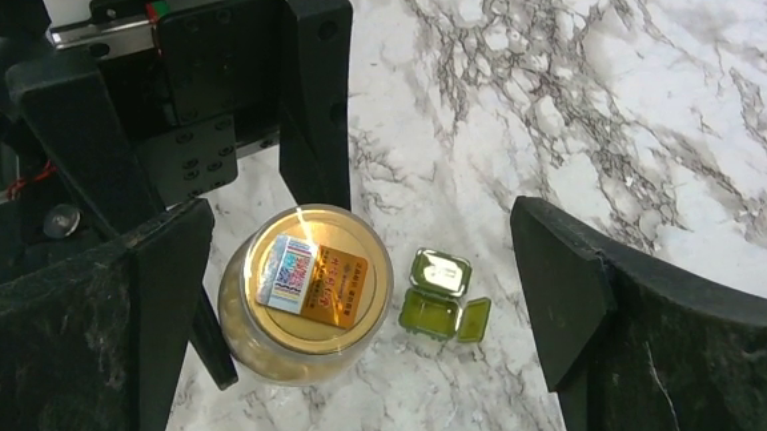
the sticker at (313, 282) overall length	1.0 inches
viewer distance to the sticker at (313, 282)	5.2 inches
the sticker at (313, 282) grip opening	0.7 inches
